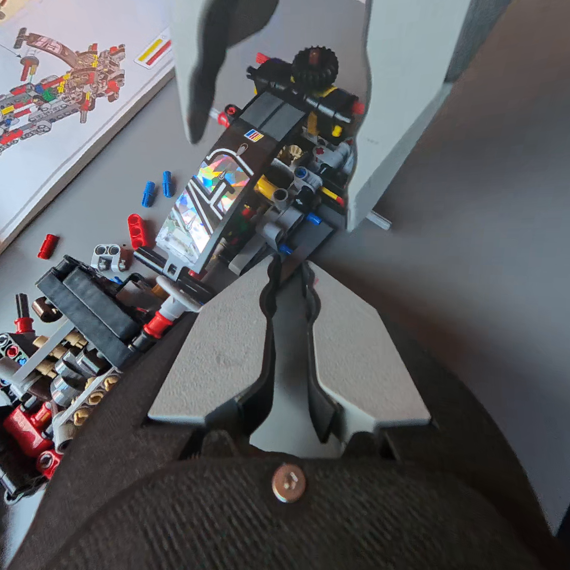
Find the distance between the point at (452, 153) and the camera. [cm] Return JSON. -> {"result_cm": 17.0}
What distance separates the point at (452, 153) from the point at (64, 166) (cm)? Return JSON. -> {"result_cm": 24.5}
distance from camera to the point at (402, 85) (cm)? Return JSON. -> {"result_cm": 8.4}
